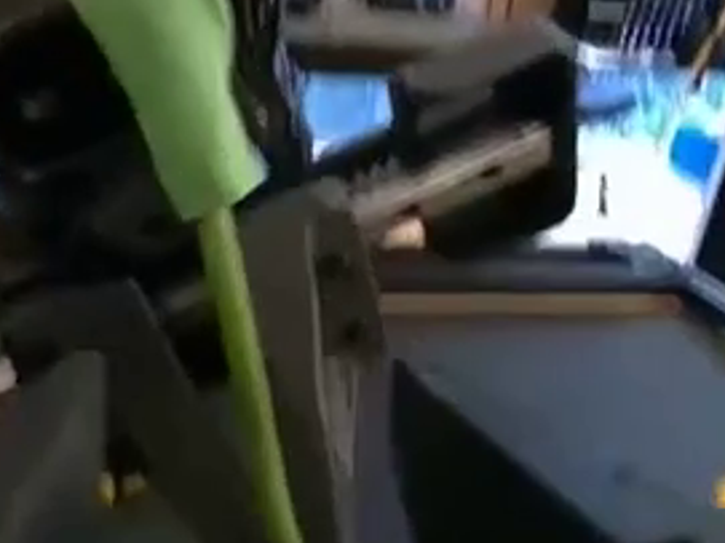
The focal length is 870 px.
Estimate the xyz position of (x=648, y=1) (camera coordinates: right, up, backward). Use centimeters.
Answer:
(71.4, 69.5, -237.8)

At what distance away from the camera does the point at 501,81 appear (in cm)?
17.4

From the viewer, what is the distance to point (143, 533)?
0.403m

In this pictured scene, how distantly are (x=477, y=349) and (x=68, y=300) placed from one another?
1.635ft

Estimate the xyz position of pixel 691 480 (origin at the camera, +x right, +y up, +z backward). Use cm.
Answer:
(17.9, -11.6, -53.5)

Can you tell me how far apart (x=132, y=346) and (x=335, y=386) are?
0.037 metres

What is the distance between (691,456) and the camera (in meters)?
0.559

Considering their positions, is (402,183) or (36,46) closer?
(36,46)

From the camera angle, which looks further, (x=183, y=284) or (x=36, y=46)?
(x=183, y=284)

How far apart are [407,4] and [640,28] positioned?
54.60 inches

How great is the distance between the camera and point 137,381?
0.147 meters

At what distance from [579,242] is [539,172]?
26.09 inches

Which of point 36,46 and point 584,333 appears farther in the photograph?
point 584,333

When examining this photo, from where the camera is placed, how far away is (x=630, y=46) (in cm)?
241.7

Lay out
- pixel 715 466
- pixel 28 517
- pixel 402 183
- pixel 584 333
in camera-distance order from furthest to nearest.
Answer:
1. pixel 584 333
2. pixel 715 466
3. pixel 402 183
4. pixel 28 517

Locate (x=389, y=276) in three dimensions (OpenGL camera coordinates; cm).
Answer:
(1.7, -0.4, -69.2)

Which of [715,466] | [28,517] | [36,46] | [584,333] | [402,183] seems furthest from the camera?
[584,333]

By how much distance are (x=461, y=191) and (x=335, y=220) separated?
0.038 meters

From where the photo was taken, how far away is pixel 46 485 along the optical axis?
2.75 inches

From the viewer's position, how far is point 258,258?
0.155 metres

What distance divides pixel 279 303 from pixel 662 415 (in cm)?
49.3

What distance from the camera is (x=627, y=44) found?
2406 millimetres

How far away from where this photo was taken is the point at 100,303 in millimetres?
155
